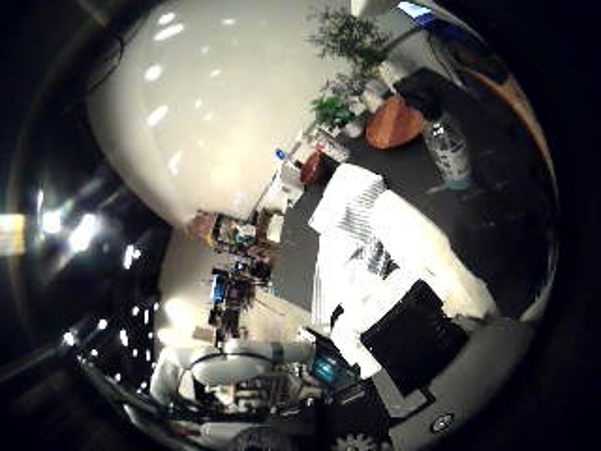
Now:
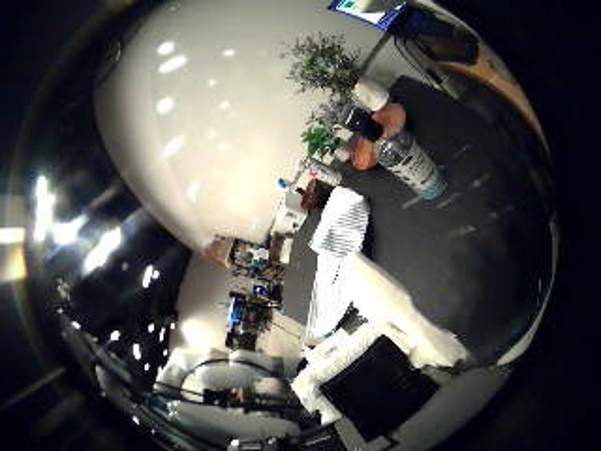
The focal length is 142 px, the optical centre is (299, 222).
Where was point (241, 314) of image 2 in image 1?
[224, 292]
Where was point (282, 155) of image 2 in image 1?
[280, 125]
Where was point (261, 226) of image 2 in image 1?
[248, 201]
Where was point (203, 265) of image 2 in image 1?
[185, 242]
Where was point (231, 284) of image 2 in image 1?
[214, 261]
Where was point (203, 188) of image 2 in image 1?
[187, 159]
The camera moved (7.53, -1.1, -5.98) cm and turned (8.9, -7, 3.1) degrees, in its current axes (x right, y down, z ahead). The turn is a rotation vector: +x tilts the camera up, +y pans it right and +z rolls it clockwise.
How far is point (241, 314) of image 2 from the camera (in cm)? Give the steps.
Same point in image 1: (224, 292)
Lens distortion: too large to triangulate
Estimated depth ≈ 404.1 cm
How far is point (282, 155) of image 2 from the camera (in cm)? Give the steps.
Same point in image 1: (280, 125)
Lens distortion: too large to triangulate
Estimated depth ≈ 93.5 cm
